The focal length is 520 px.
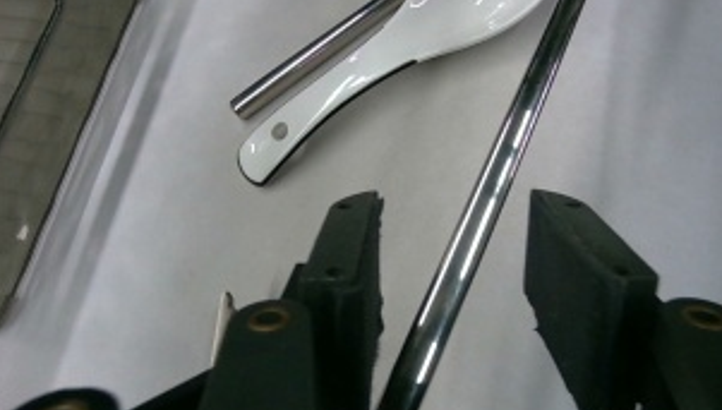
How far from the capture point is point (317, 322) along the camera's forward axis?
7.4cm

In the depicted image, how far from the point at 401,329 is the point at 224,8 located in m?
0.144

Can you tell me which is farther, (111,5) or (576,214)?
(111,5)

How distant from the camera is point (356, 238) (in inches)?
3.32

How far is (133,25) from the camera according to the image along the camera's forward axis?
0.219m

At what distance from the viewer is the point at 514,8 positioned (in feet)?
0.547

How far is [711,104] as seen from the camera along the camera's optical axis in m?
0.156

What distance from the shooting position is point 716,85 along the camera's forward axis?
0.157m

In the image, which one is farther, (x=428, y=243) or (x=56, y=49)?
(x=56, y=49)

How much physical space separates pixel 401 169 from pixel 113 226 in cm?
10.4

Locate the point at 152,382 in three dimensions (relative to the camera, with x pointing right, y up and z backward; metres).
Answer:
(-0.066, -0.056, -0.172)

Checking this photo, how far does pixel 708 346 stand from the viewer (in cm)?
5.8

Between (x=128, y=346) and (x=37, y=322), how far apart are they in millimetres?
36

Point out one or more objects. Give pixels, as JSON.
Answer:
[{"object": "chopstick", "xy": [480, 221]}]

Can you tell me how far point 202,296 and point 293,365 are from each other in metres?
0.123

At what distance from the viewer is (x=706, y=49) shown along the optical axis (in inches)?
6.35

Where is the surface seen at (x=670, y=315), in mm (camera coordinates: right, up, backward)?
(40, -14, -64)
